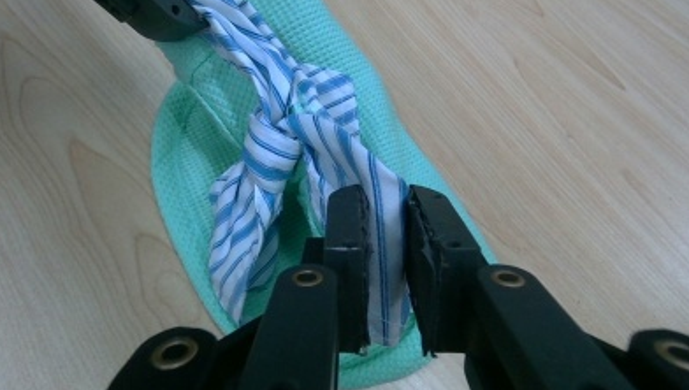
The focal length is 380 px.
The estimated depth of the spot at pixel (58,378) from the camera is 14 cm.
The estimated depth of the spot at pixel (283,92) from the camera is 11 cm.
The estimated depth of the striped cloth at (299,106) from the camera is 10 cm.
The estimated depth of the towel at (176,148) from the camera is 18 cm.
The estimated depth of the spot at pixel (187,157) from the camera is 18 cm.
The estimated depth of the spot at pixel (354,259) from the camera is 7 cm.
